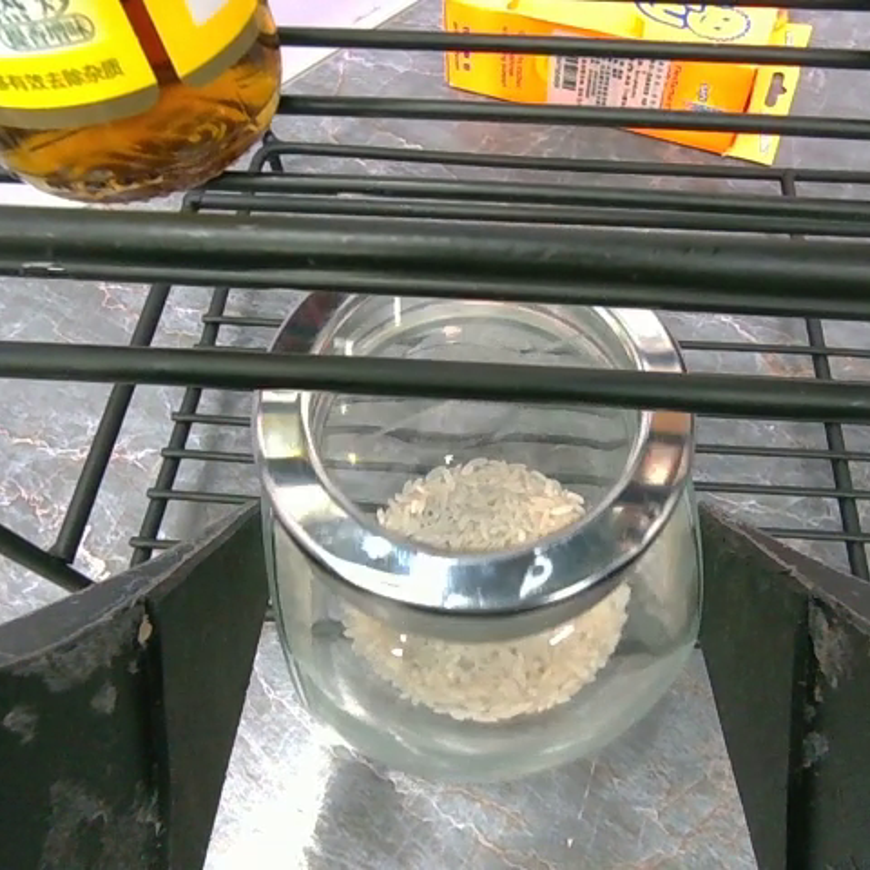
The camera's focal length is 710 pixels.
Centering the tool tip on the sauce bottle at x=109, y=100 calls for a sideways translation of 0.04 m to the left.
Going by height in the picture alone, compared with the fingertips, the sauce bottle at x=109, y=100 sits higher.
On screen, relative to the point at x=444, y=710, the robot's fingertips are higher.
